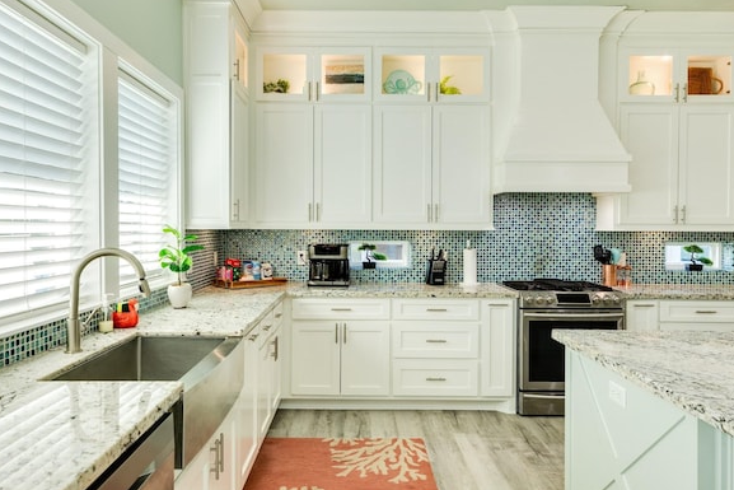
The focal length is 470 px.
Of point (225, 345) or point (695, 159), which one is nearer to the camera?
point (225, 345)

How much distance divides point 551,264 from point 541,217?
1.28 feet

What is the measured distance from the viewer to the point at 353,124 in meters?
3.49

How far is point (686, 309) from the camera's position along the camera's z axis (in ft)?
10.9

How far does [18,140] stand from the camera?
5.07 feet

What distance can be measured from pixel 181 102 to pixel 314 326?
5.65 feet

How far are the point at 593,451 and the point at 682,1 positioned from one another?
322 cm

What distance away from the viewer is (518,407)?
334 cm

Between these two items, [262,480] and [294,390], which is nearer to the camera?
[262,480]

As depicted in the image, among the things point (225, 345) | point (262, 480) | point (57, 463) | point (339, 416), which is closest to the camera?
point (57, 463)

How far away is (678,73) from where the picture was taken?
11.6 ft

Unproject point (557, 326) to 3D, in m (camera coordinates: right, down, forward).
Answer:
(1.31, 0.56, 3.28)

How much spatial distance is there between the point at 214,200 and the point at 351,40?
1582 mm

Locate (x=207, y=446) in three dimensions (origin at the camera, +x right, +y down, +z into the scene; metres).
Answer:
(-0.55, 0.70, 1.63)

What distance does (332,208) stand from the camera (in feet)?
11.5

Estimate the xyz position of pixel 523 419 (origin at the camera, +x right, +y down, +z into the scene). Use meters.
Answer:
(1.07, 1.19, 3.27)

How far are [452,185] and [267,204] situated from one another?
4.58ft

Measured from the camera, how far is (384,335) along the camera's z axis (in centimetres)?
332

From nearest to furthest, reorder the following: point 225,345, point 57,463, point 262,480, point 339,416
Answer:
1. point 57,463
2. point 225,345
3. point 262,480
4. point 339,416

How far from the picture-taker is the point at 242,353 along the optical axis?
2.03 metres

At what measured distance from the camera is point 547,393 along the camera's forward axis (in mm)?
3302

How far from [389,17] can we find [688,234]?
2.93m

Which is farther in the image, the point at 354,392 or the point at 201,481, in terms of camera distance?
the point at 354,392
